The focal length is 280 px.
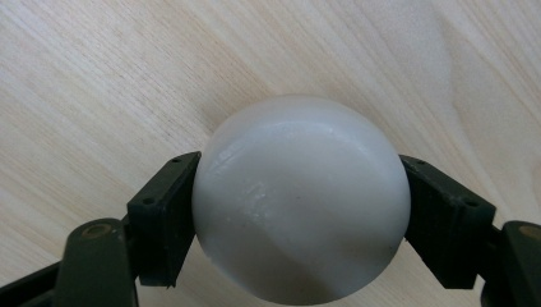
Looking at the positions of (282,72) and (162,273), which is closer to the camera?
(162,273)

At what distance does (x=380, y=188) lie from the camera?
0.07 m

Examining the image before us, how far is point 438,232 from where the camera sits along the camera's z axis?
0.236ft

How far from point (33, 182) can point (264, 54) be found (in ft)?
0.42

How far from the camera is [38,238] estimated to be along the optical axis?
0.15 meters

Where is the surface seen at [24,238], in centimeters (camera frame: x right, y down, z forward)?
(-13.1, 4.6, 14.7)

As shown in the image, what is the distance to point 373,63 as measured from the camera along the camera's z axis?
0.396 ft

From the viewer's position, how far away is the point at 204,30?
4.55 inches

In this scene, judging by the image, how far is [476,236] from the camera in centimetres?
6.7

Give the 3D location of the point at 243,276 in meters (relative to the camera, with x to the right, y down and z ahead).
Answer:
(-0.008, 0.036, 0.080)

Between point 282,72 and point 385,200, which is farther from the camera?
point 282,72

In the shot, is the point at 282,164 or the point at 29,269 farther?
the point at 29,269

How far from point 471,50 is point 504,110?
0.03 meters

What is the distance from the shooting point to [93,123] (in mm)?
128

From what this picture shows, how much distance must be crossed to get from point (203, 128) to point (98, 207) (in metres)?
0.07

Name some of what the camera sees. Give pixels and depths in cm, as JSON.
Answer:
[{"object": "white ball", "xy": [300, 197], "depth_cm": 7.2}]

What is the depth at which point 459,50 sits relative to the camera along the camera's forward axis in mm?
119

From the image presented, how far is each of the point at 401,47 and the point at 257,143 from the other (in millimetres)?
88
